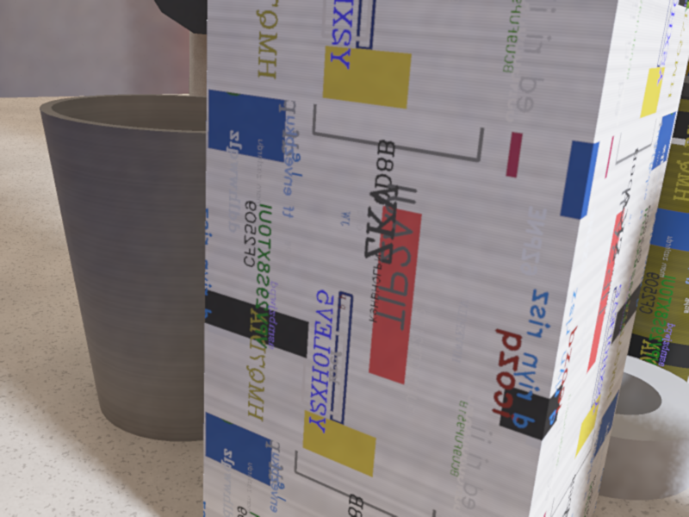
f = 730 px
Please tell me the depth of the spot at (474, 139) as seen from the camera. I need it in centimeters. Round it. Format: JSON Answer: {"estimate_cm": 11}
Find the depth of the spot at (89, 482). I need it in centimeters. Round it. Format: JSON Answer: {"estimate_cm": 19}
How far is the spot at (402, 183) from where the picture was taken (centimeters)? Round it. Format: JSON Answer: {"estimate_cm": 12}
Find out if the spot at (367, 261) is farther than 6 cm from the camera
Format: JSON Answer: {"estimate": true}
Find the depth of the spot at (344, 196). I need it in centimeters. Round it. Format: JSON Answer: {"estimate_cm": 13}
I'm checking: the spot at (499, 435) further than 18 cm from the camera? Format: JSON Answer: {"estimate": false}
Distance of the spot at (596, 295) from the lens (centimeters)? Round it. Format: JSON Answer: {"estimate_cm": 13}
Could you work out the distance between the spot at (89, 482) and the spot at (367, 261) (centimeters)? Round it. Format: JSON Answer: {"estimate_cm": 11}
